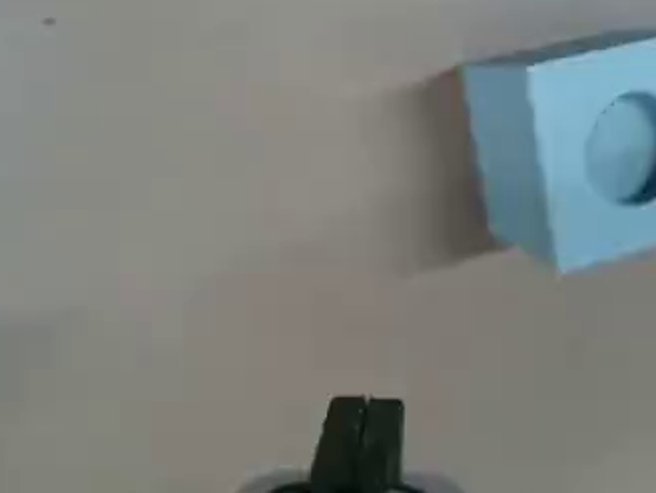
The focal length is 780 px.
Find the distance between point <288, 166> and the camera. No need to be exact. Tell me briefly.

Maybe 0.37 meters.

Which one's nearer, point <535, 198> or point <351, 252>? Tell me briefly.

Point <535, 198>, by the look of it.

Estimate the camera's range to point <8, 4>. No need to be exact. Tell me briefly.

Maybe 0.34 meters.

Is the distance from the camera to point <625, 208> greater than the distance to point <453, 472>?

no

what is distance of point <361, 380> to the camera
No need to be exact. Tell me briefly.

Depth: 0.41 meters.

